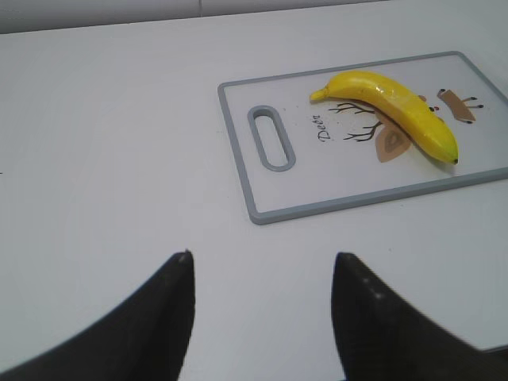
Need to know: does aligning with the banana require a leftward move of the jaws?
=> No
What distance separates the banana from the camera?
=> 0.475 metres
